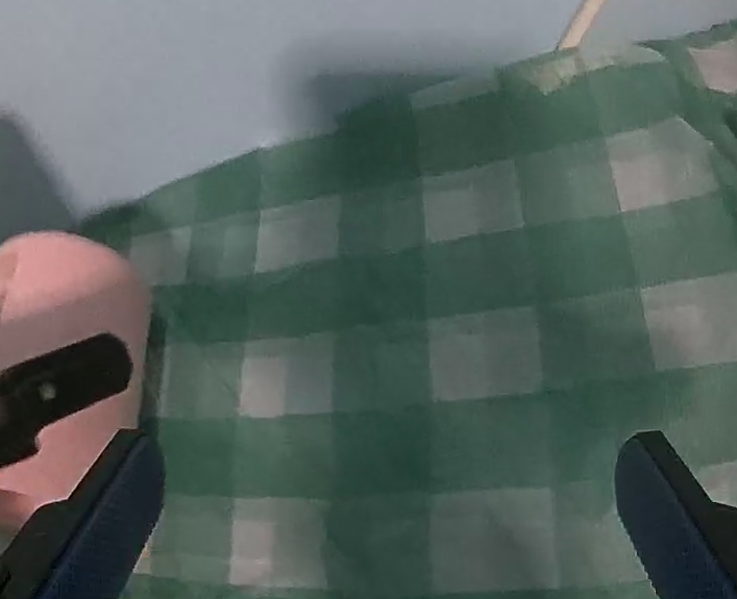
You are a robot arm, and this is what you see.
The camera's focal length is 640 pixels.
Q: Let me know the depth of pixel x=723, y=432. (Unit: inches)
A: 6.3in
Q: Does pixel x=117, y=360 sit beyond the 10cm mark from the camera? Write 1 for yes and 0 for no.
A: 1
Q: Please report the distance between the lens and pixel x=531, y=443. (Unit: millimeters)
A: 181mm
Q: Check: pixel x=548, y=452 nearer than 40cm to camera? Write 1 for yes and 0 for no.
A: 1
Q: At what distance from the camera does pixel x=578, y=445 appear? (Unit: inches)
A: 6.9in
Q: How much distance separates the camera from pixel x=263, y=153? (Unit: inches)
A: 10.8in
